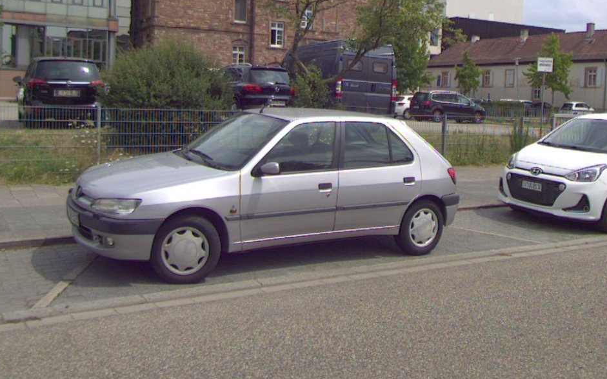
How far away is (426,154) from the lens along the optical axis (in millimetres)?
6693

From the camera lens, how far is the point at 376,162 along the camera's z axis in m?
6.31

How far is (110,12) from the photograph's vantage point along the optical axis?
1796 inches

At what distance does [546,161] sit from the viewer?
849cm

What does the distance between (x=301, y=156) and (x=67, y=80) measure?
951 cm

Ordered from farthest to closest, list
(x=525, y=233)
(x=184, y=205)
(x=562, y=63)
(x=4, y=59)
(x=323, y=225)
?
(x=562, y=63) > (x=4, y=59) > (x=525, y=233) > (x=323, y=225) > (x=184, y=205)

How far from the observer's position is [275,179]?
18.5ft

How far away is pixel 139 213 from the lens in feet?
16.8

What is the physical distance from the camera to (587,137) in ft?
33.2

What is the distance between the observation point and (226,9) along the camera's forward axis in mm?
49790

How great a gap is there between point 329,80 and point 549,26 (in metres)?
50.1

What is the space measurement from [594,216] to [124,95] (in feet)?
27.4

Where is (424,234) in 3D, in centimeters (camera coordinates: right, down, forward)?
(129, 45, 684)

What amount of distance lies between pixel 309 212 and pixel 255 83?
1099 cm

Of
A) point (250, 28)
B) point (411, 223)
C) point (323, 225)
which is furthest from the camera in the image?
point (250, 28)

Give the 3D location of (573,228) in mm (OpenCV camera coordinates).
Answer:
(3411, 464, 8080)

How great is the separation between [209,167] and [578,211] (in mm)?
5174

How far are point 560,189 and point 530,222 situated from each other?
0.57 meters

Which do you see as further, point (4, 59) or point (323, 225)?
point (4, 59)

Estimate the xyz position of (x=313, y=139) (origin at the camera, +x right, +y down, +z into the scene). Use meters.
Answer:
(0.10, -0.49, 6.33)

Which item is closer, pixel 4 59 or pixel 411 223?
pixel 411 223

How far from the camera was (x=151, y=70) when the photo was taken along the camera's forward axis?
11845 millimetres

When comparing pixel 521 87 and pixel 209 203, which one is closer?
pixel 209 203
